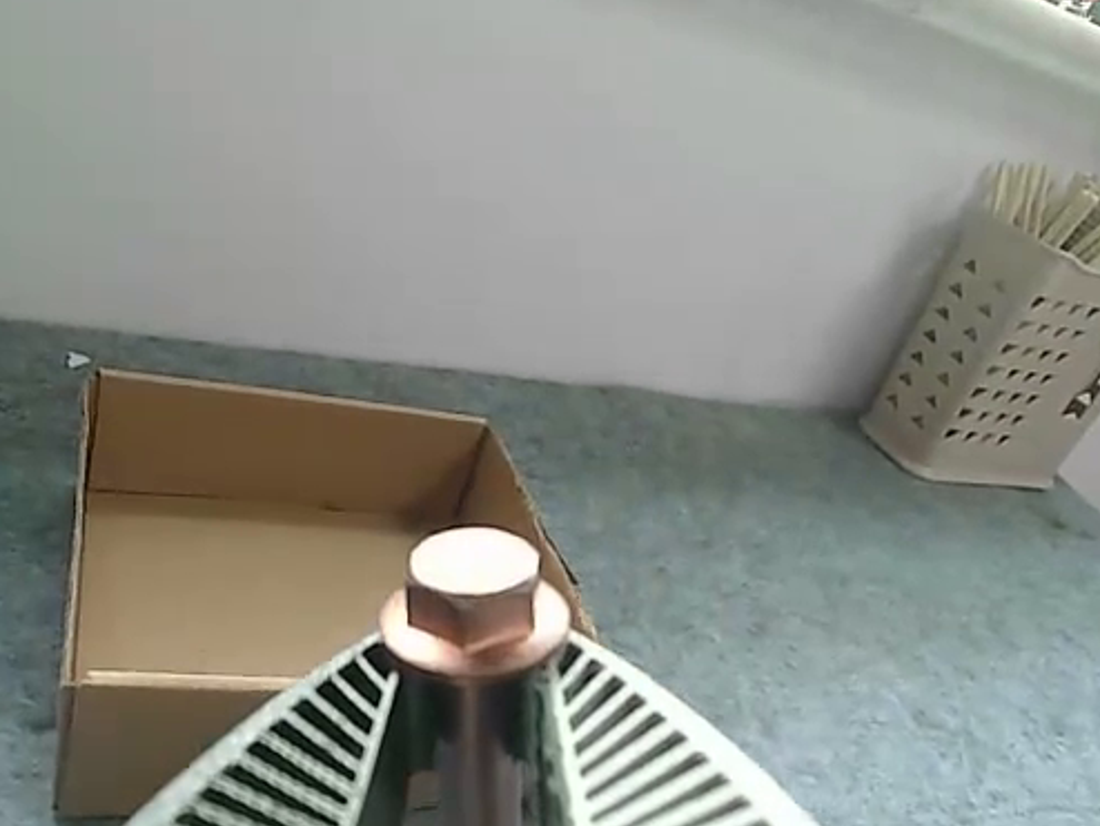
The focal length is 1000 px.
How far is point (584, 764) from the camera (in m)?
0.099
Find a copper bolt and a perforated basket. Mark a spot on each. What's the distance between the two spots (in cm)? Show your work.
Copper bolt: at (470, 600), depth ≈ 11.2 cm
Perforated basket: at (1027, 339), depth ≈ 60.3 cm
Difference across the image ≈ 32.9 cm
Depth difference = 60.3 - 11.2 = 49.1 cm
Total distance = √(difference across the image² + depth difference²) = √(32.9² + 49.1²) = 59.1 cm
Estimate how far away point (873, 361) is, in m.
0.677
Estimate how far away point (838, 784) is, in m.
0.380
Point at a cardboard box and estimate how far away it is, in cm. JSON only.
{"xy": [179, 738], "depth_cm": 25.4}
